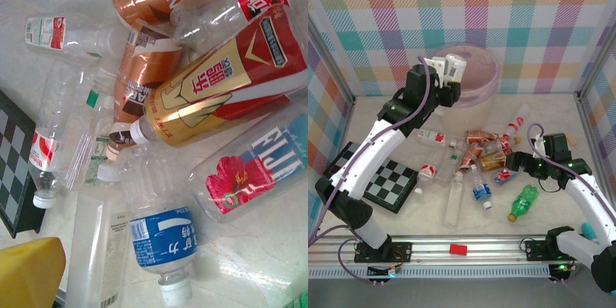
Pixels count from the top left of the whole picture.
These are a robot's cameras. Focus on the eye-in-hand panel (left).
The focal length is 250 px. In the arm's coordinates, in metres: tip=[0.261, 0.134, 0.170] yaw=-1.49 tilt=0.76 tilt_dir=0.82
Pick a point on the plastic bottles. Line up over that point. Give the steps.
Plastic bottles: at (226, 95)
Where the gripper would land: (285, 204)
Error right in the picture ≈ -0.026 m
Error up in the picture ≈ 0.087 m
Picture right, in the arm's axes = (cos(yaw), sin(yaw)) = (cos(-1.49), sin(-1.49)) = (0.081, -0.997)
Picture up, in the arm's axes = (-sin(yaw), cos(yaw)) = (0.997, 0.081)
Move = error right × picture right + error up × picture up = -0.026 × (0.081, -0.997) + 0.087 × (0.997, 0.081) = (0.085, 0.033) m
Target = tip + move = (0.261, 0.134) + (0.085, 0.033) = (0.346, 0.167) m
Length of the move = √(0.085² + 0.033²) = 0.091 m
Lined up before moving (within 0.02 m)? 0.091 ≥ 0.02, so no
